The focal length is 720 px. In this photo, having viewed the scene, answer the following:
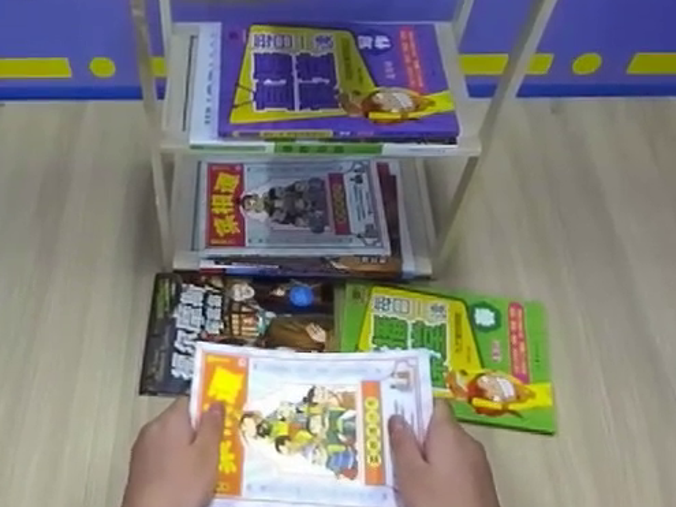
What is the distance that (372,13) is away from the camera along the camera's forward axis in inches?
34.17

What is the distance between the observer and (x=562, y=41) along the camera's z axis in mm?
985

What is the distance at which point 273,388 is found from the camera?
65.7 cm

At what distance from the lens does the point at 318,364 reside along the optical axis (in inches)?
26.55

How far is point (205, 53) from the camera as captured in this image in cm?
70.0

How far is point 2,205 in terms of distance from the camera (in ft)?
2.808

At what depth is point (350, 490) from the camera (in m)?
0.618

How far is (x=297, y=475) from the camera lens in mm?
618
